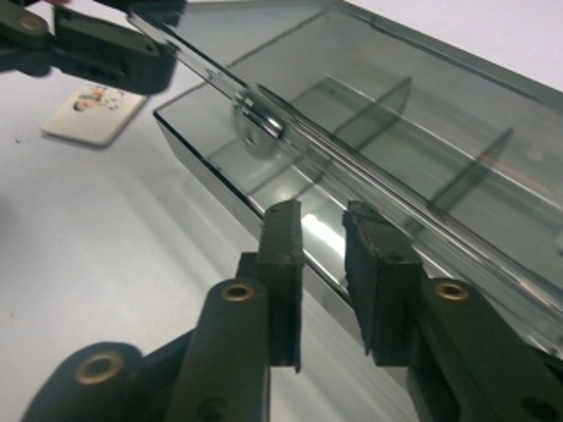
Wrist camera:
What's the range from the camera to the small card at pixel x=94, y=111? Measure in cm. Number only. 25.9
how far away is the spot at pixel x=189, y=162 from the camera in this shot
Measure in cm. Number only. 18.7
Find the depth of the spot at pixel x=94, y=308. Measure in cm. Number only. 18.0
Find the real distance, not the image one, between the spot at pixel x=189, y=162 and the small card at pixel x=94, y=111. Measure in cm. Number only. 11.7
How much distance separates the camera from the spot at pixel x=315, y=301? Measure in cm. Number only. 16.6
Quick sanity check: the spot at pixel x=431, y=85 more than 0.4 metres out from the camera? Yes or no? No.
